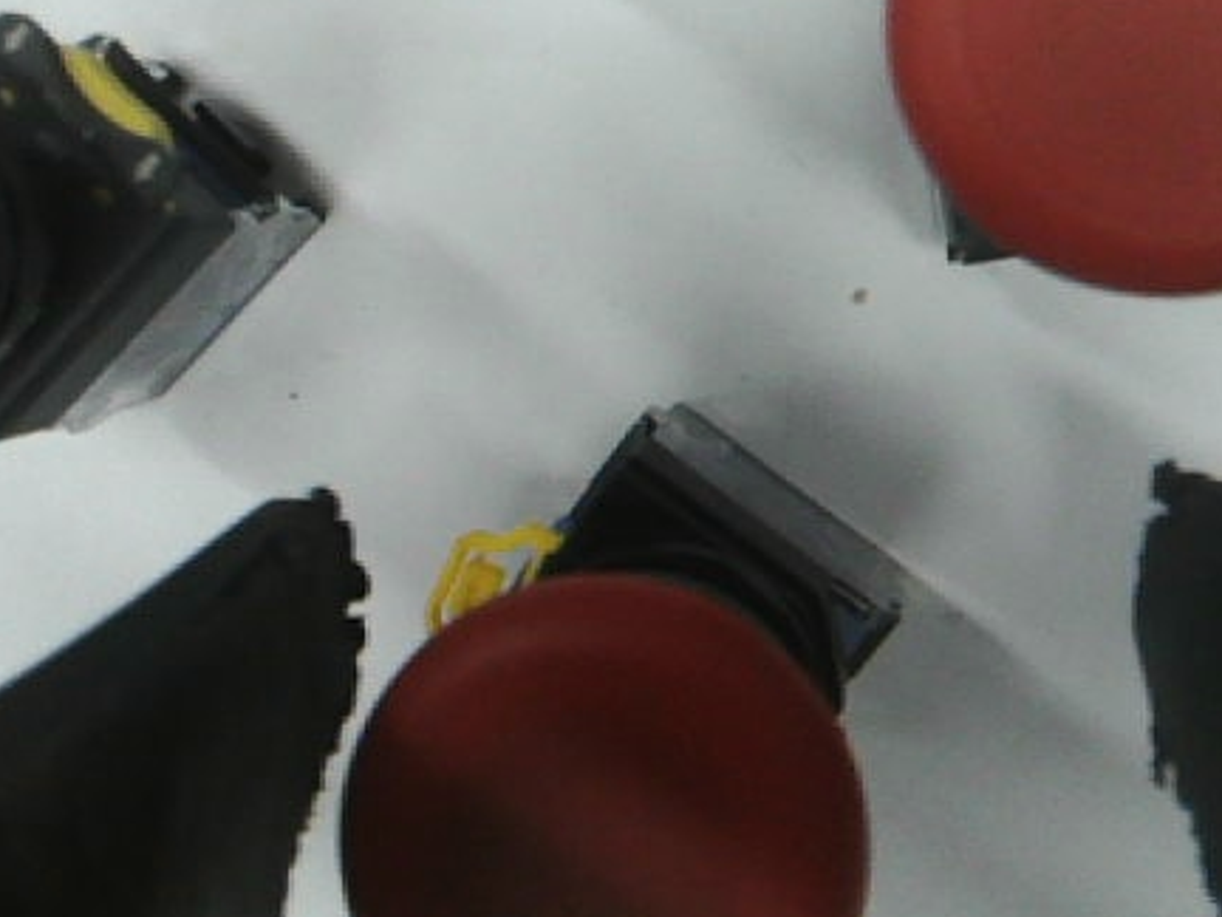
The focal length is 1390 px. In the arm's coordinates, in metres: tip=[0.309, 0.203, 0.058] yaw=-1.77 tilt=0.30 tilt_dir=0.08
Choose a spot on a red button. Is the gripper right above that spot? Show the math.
Red button: at (609, 793)
Where the gripper would land: (739, 664)
Gap right in the image ≈ -0.008 m
Gap up in the image ≈ -0.003 m
Image right, in the arm's axes = (cos(yaw), sin(yaw)) = (cos(-1.77), sin(-1.77)) = (-0.198, -0.980)
Image up, in the arm's axes = (-sin(yaw), cos(yaw)) = (0.980, -0.198)
Move = gap right · image right + gap up · image up = -0.008 · (-0.198, -0.980) + (-0.003) · (0.980, -0.198) = (-0.001, 0.008) m
Target = tip + move = (0.309, 0.203) + (-0.001, 0.008) = (0.308, 0.211) m
Length of the move = √((-0.001)² + 0.008²) = 0.008 m
Lined up (within 0.02 m)? 0.008 < 0.02, so yes
